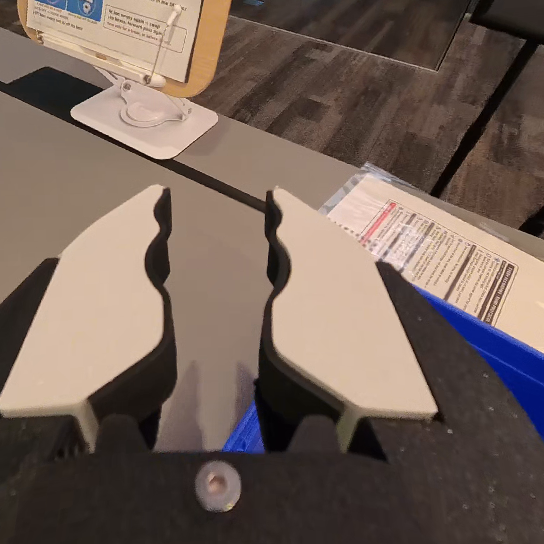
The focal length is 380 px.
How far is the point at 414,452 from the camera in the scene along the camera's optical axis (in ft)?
0.210

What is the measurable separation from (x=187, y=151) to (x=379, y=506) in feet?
1.945

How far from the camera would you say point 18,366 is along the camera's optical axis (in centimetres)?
6.4

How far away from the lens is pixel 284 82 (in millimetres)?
2171

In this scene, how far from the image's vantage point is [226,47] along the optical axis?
2.354 m

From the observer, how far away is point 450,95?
2.317 metres

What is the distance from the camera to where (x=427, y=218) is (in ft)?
1.878

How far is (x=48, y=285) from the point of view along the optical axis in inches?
3.10

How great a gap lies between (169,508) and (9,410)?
3.1 centimetres

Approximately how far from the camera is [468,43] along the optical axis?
2856mm

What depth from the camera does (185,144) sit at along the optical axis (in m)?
0.582

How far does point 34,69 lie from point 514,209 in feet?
6.071

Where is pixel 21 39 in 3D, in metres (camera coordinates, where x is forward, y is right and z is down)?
(0.712, -0.560, -0.521)

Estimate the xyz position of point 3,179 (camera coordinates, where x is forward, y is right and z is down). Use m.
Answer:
(0.485, -0.390, -0.136)

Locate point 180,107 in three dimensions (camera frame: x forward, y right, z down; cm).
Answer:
(57.9, -15.5, -27.5)
